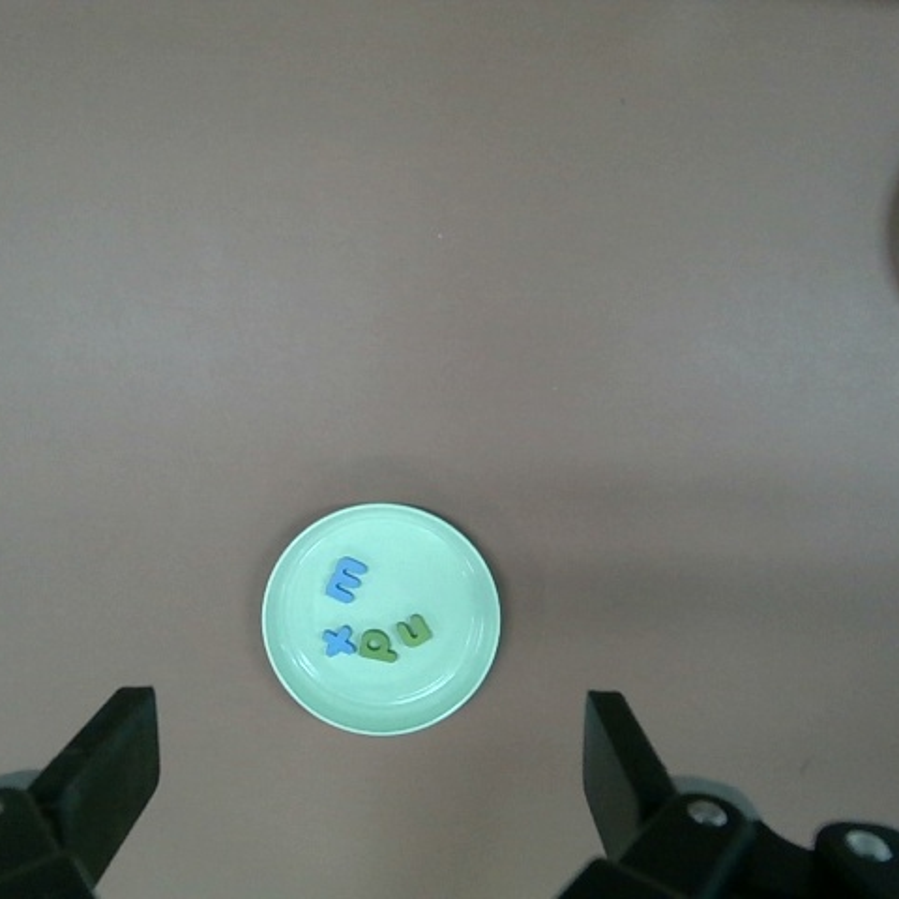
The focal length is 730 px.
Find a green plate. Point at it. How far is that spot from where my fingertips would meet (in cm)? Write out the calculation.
Where the fingertips would meet: at (370, 732), depth ≈ 16.4 cm
Green plate: at (383, 617), depth ≈ 62.8 cm
Ahead = object depth − fingertip depth = 62.8 − 16.4 = 46.4 cm
Right of the fingertips ≈ -1.8 cm
Down from the fingertips ≈ 7.6 cm
Total distance = √(ahead² + right² + down²) = √(46.4² + (-1.8)² + 7.6²) = 47.1 cm
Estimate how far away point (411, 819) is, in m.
0.65
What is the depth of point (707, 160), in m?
0.60
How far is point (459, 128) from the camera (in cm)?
59.8
